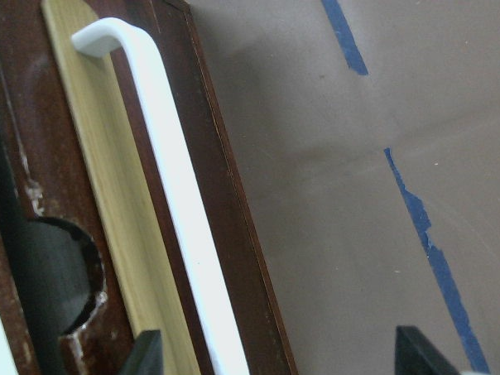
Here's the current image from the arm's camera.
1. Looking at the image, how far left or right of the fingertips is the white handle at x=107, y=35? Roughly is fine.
Looks like 7 cm to the left.
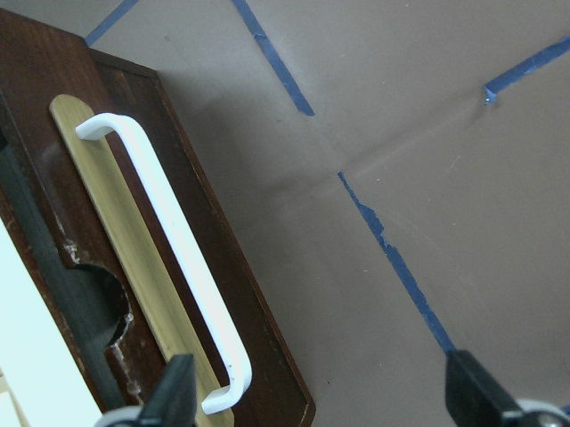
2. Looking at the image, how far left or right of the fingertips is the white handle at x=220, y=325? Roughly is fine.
Looks like 4 cm to the left.
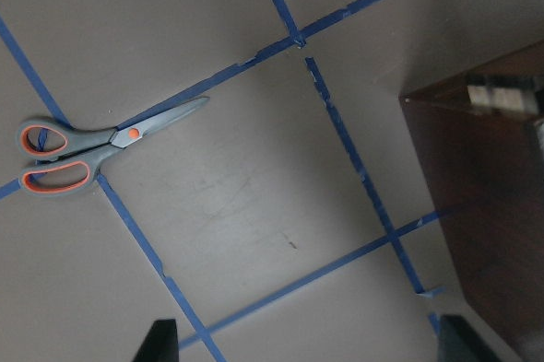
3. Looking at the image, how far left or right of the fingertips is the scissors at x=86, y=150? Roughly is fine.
Looks like 18 cm to the left.
